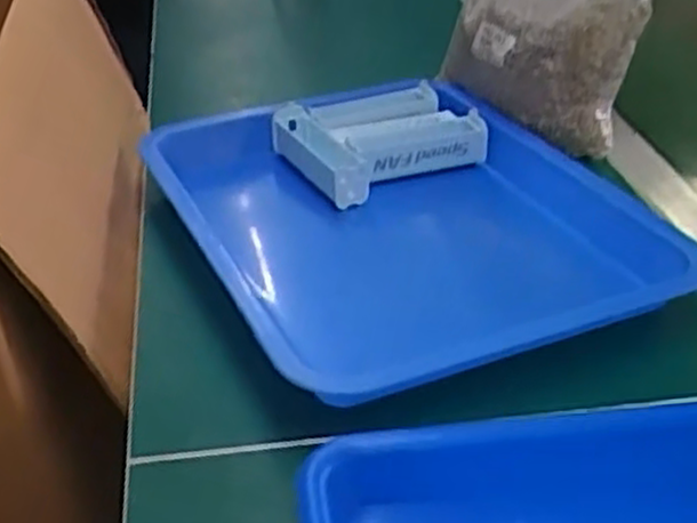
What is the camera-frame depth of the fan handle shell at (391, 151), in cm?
67.7
